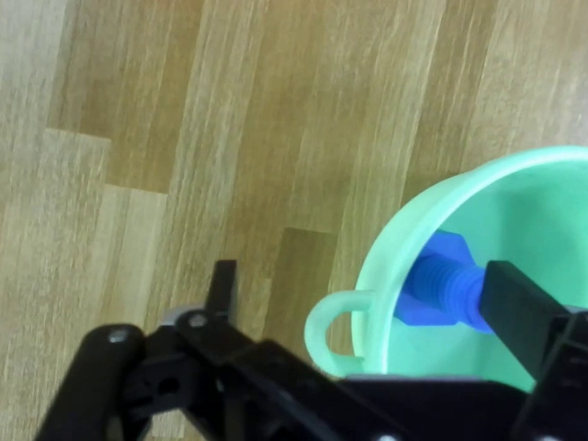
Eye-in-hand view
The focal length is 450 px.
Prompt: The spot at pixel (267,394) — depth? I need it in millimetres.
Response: About 83 millimetres.

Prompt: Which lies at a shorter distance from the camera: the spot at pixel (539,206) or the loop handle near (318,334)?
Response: Looks like the loop handle near (318,334).

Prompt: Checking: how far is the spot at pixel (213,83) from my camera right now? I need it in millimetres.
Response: Somewhere near 203 millimetres.

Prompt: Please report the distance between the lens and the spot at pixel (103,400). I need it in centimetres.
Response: Depth: 8.5 centimetres.

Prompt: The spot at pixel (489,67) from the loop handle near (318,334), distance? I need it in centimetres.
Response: approx 15.7 centimetres

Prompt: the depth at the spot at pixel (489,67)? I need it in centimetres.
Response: The spot at pixel (489,67) sits about 22.7 centimetres away.

